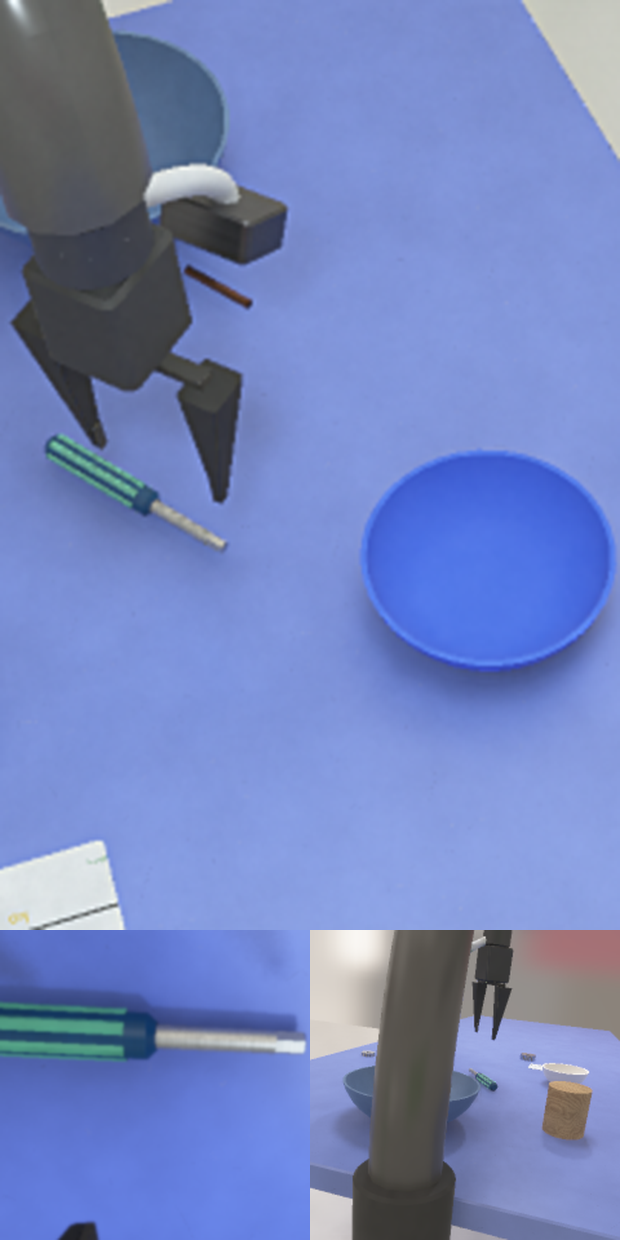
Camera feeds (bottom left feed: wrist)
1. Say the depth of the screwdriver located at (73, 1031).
Close to 17.5 cm.
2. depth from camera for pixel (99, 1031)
I'd say 17.3 cm.
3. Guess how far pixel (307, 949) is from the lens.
Somewhere near 16.9 cm.
